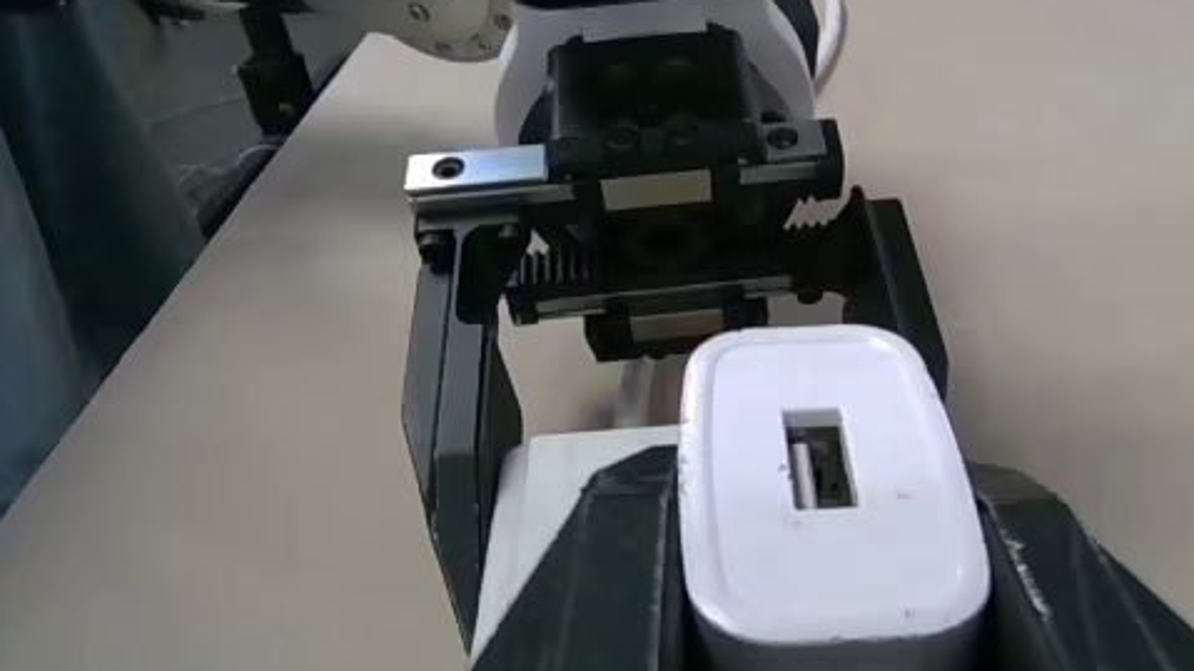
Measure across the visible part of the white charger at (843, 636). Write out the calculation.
Real size ≈ 1.8 cm
Edges: (710, 648), (973, 626)
Apparent size = √((973 − 710)² + (648 − 626)²) = 264 px
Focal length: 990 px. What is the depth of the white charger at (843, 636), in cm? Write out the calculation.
Distance from the camera = focal length × real size ÷ apparent size = 990 × 1.8 ÷ 264 = 6.8 cm
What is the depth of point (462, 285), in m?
0.163
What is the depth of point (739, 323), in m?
0.185
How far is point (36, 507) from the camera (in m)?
0.212
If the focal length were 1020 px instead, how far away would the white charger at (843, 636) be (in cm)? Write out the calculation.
Distance from the camera = focal length × real size ÷ apparent size = 1020 × 1.8 ÷ 264 = 7.0 cm
